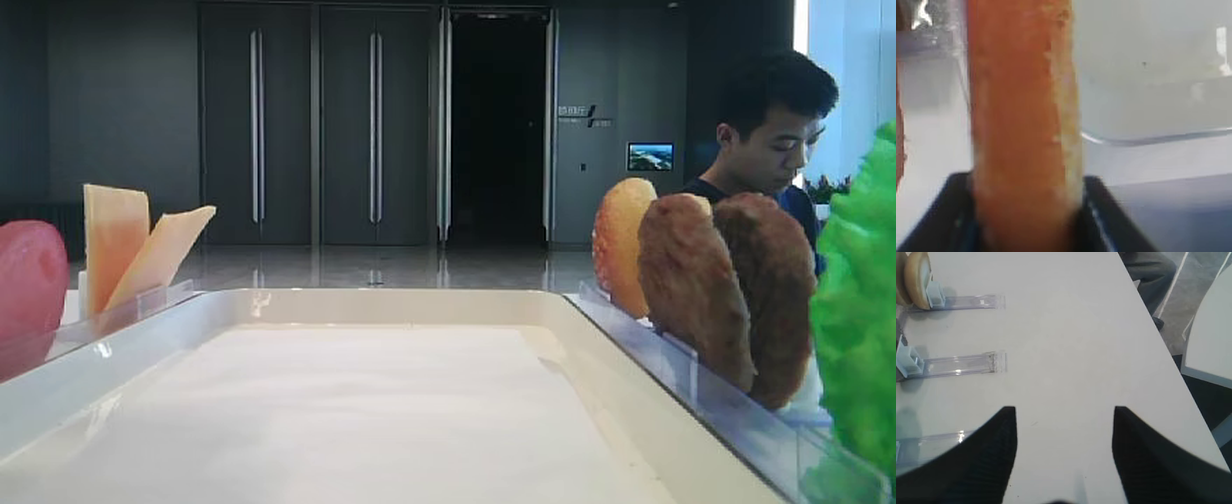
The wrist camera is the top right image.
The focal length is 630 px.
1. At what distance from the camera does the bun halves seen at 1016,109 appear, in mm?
Approx. 94 mm
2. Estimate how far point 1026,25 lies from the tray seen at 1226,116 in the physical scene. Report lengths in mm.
Approx. 147 mm
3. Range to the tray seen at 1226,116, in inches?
Approx. 9.0 in
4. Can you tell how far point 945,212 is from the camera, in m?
Approx. 0.100 m
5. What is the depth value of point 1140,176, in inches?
Approx. 10.4 in
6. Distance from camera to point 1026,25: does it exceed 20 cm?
No
